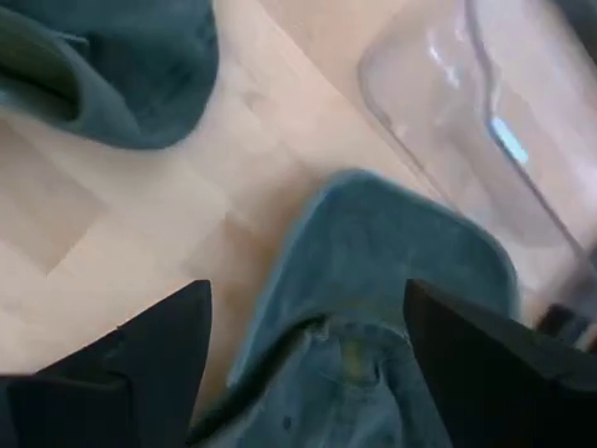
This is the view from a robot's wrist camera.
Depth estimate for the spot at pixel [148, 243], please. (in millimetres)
221 mm

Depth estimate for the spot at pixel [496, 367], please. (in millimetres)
71 mm

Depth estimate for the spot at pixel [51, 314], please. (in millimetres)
209 mm

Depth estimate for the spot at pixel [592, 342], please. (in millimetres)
324 mm

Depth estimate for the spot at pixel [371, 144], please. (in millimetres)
257 mm

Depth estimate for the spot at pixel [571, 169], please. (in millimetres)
305 mm

